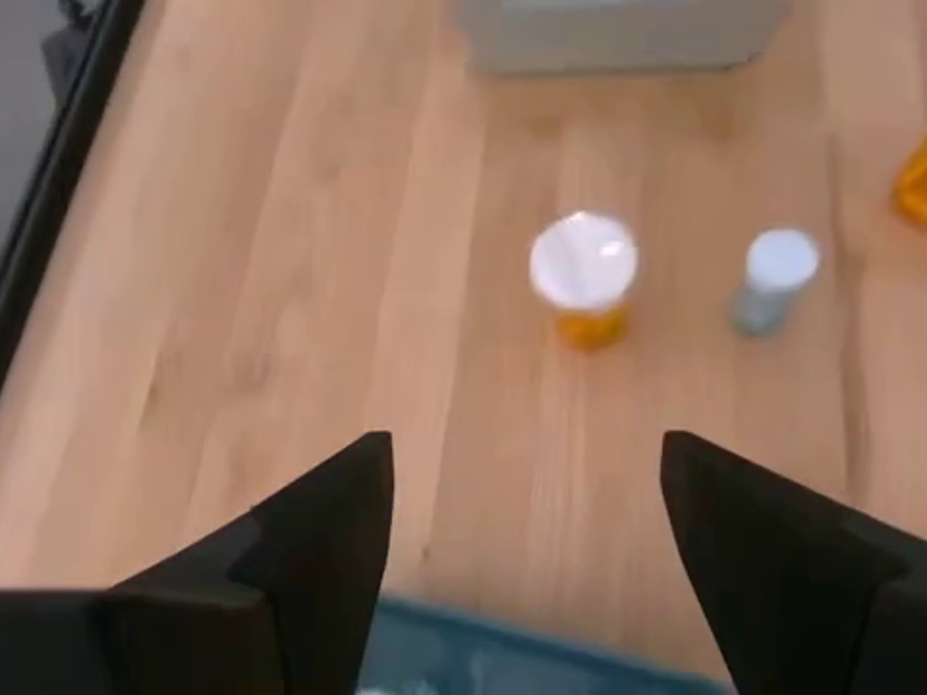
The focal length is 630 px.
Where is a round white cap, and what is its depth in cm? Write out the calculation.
Location: (582, 253)
Opposite edges: (530, 261), (636, 261)
Apparent size = 636 - 530 = 106 px
Real size: about 4.4 cm
Distance = focal length * real size / apparent size = 630 * 4.4 / 106 = 26.2 cm
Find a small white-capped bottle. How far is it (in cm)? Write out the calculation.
Location: (785, 259)
Opposite edges: (747, 265), (795, 296)
Apparent size = sqrt((795 - 747)^2 + (296 - 265)^2) = 57 px
Real size: about 2.3 cm
Distance = focal length * real size / apparent size = 630 * 2.3 / 57 = 25.4 cm
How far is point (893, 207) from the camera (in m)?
0.308
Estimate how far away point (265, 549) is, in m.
0.066
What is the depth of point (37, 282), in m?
0.418
